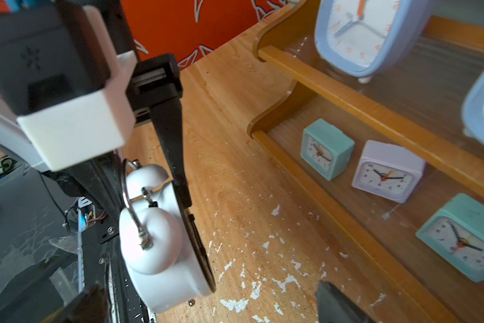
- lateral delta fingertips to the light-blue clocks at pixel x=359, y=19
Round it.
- About 14 centimeters to the right, I think.
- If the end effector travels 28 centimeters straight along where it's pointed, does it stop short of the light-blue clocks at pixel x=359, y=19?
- no
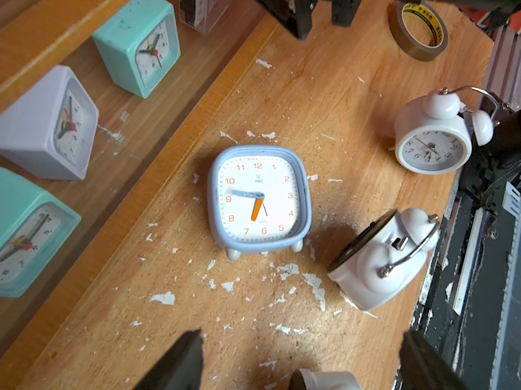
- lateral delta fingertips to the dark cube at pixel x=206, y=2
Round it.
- About 9 centimeters to the left, I think.
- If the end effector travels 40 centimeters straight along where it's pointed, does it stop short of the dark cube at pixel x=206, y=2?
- no
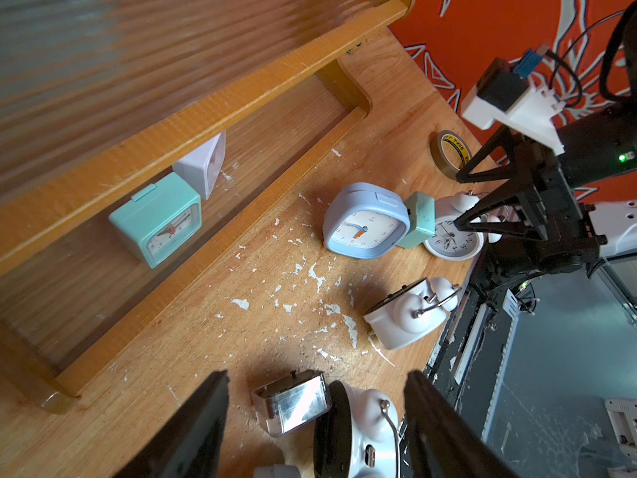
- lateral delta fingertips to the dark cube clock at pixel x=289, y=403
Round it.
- About 2 centimeters to the left, I think.
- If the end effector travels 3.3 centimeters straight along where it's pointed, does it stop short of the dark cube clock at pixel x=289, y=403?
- yes
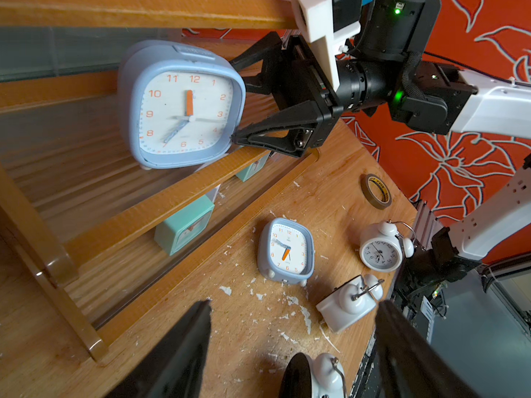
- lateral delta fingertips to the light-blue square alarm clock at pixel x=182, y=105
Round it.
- About 9 centimeters to the left, I think.
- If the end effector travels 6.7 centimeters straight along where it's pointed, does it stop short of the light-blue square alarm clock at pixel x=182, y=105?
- yes
